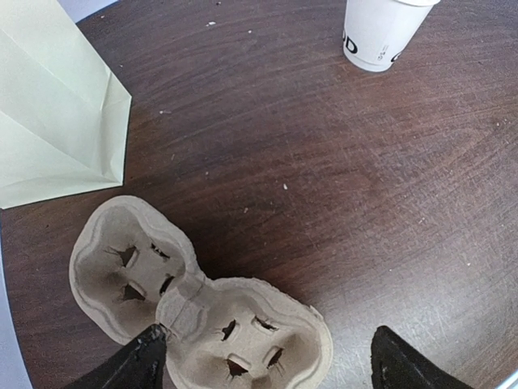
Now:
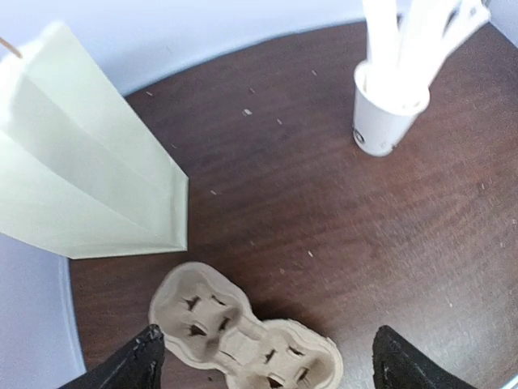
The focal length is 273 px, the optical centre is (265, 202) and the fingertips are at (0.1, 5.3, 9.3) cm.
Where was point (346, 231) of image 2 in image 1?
[334, 158]
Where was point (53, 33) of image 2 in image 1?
out of view
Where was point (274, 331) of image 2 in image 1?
[233, 294]
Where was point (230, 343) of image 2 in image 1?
[167, 310]
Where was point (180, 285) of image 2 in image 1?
[107, 229]
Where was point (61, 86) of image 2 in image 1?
out of view
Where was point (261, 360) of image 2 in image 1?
[216, 335]
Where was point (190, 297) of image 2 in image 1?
[123, 246]
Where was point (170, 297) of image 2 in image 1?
[93, 246]
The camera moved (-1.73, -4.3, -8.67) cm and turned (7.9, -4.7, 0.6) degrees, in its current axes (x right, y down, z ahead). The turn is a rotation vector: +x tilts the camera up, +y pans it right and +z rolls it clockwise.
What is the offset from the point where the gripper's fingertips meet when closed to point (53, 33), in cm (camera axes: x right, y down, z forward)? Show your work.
Same point in image 1: out of view, so can't triangulate
Depth by eye ~ 12.8 cm
Right of the camera ~ -15.2 cm
Down from the camera ~ -12.1 cm
Offset = (right, down, depth) - fingertips = (-15.2, -12.1, 12.8) - (0.1, 5.3, 9.3) = (-15.3, -17.4, 3.5) cm
Would closing now pinch that exact spot? no
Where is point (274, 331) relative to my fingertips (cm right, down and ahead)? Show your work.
Same point in image 1: (233, 294)
Lens distortion: too large to triangulate
Depth by eye ~ 26.1 cm
Right of the camera ~ 0.9 cm
Down from the camera ~ 13.3 cm
Offset = (right, down, depth) - fingertips = (0.9, 13.3, 26.1) - (0.1, 5.3, 9.3) = (0.8, 8.0, 16.8) cm
Would closing now pinch that exact spot? no
